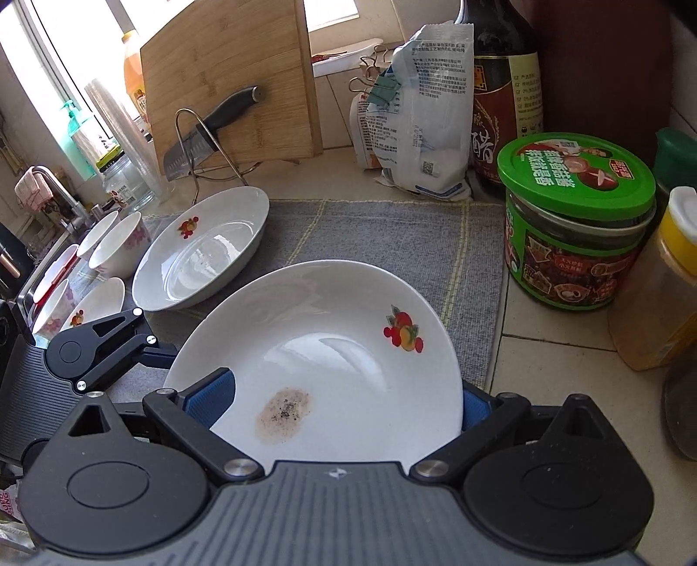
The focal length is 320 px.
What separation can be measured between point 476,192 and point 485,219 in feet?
0.117

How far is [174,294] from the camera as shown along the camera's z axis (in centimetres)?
31.1

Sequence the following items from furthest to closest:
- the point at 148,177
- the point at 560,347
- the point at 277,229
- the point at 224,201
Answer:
the point at 148,177 > the point at 224,201 > the point at 277,229 > the point at 560,347

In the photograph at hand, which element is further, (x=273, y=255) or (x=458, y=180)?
(x=273, y=255)

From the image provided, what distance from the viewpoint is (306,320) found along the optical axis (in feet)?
0.607

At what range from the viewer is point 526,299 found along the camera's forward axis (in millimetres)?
184

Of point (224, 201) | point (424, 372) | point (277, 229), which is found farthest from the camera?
point (224, 201)

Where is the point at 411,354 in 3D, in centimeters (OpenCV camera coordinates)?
(3.4, 2.6, 14.4)

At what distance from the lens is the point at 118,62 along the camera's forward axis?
0.395 m

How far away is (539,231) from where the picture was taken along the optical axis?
0.143 meters

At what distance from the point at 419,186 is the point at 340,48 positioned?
282mm

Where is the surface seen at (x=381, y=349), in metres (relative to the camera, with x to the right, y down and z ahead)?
(0.022, 0.026, 0.159)

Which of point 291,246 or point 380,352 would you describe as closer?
point 380,352

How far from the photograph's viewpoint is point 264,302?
0.620ft

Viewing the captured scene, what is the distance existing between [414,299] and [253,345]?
101 mm

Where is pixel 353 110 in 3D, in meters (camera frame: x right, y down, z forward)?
(0.017, -0.196, 0.299)

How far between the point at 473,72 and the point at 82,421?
0.271 m

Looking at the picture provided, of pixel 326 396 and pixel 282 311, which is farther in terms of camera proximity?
pixel 282 311

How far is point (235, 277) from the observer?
297 millimetres

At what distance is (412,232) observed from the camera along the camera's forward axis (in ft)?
0.836

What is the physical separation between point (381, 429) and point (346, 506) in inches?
3.70

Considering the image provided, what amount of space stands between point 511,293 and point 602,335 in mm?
69

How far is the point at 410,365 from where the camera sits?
0.143 m
